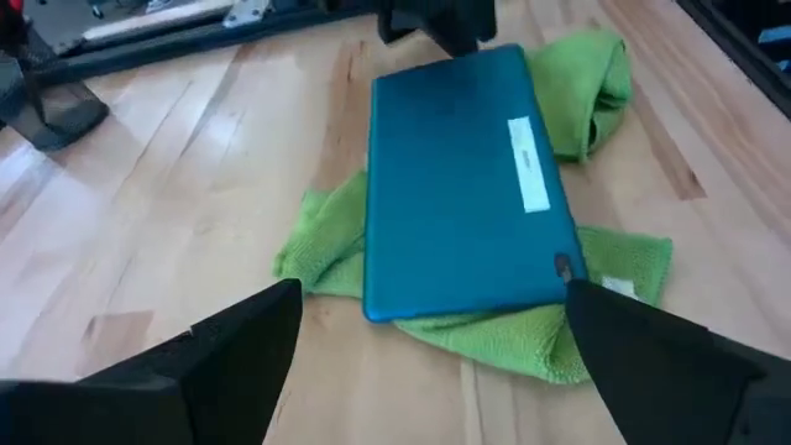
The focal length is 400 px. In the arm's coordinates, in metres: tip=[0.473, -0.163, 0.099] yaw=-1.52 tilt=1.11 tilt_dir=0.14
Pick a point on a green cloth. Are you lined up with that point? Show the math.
Green cloth: pixel (520, 341)
Where the gripper would land if lowered vertically: (458, 409)
Offset right in the picture: about 0.029 m
Offset up in the picture: about 0.018 m
Picture right, in the arm's axes = (cos(yaw), sin(yaw)) = (cos(-1.52), sin(-1.52)) = (0.051, -0.999)
Picture up, in the arm's axes = (-sin(yaw), cos(yaw)) = (0.999, 0.051)
Move = offset right * picture right + offset up * picture up = 0.029 * (0.051, -0.999) + 0.018 * (0.999, 0.051) = (0.019, -0.028) m
Goal = tip + move = (0.473, -0.163) + (0.019, -0.028) = (0.492, -0.191) m
Distance to move = sqrt(0.019^2 + (-0.028)^2) = 0.034 m
Lined up (within 0.02 m)? 0.034 >= 0.02, so no
